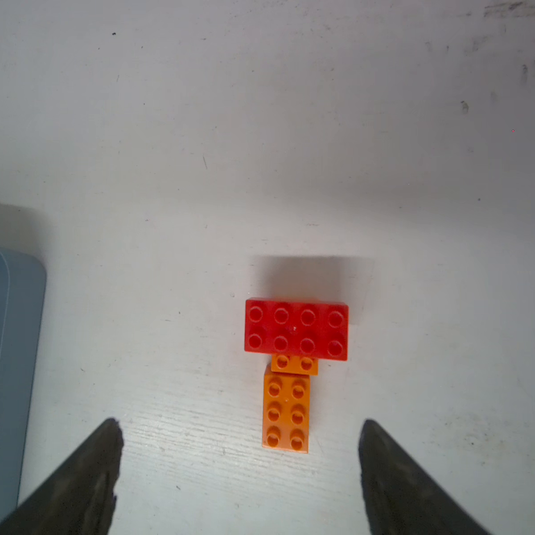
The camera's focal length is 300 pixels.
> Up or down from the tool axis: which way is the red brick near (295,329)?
down
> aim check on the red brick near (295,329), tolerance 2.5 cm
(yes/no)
No
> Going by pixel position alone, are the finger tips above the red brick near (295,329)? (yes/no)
No
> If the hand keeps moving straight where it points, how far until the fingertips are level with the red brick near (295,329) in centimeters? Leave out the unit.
9
